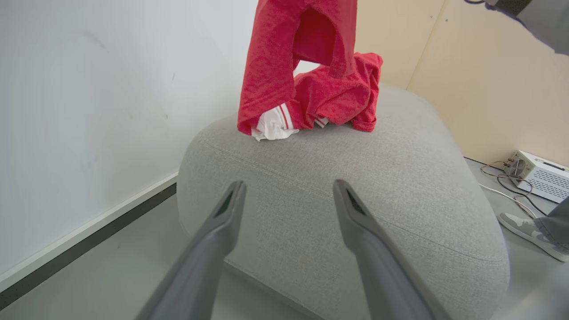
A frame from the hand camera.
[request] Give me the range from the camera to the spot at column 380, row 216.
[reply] 0.290 meters
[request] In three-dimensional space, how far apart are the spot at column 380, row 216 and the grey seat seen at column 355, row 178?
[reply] 0.064 meters
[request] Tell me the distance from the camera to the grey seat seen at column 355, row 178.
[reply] 0.322 meters
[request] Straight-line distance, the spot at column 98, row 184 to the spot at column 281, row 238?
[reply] 0.437 meters
